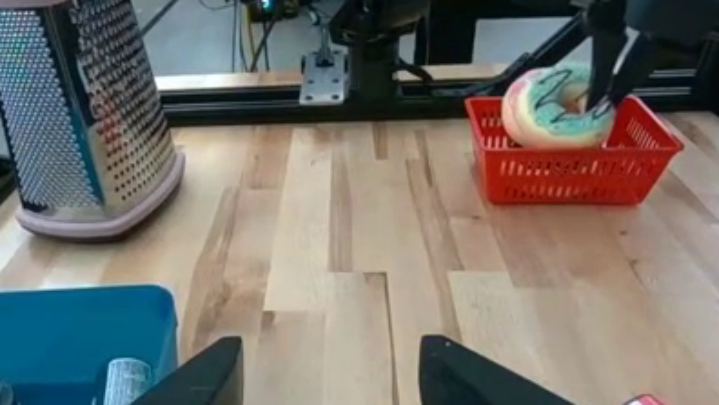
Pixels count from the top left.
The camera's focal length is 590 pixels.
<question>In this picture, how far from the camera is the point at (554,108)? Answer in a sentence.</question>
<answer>From where the picture was taken, the point at (554,108) is about 0.502 m away.</answer>
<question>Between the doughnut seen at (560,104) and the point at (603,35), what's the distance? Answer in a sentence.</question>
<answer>The doughnut seen at (560,104) and the point at (603,35) are 0.063 m apart.</answer>
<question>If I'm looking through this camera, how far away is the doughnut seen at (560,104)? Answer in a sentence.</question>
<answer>The doughnut seen at (560,104) has a depth from the camera of 0.505 m.</answer>
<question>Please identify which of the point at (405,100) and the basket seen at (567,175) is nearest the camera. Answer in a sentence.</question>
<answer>Between the point at (405,100) and the basket seen at (567,175), the lens is nearest to the basket seen at (567,175).</answer>
